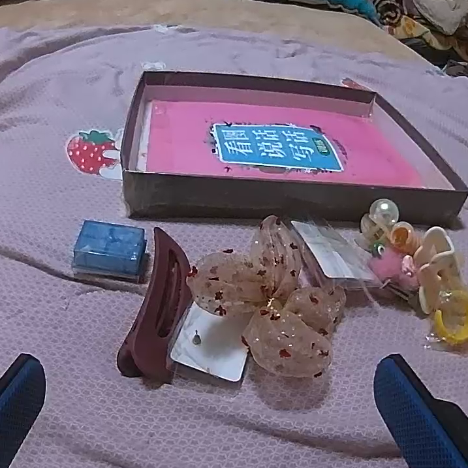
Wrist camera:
Input: In this gripper camera view, is the blue box at pixel [107, 248] too wide to fit between fingers that open to 1.1 inches? Reply YES or NO.
Output: YES
Input: Horizontal centring check: should the blue box at pixel [107, 248] move left or right, with the camera held still?
Output: right
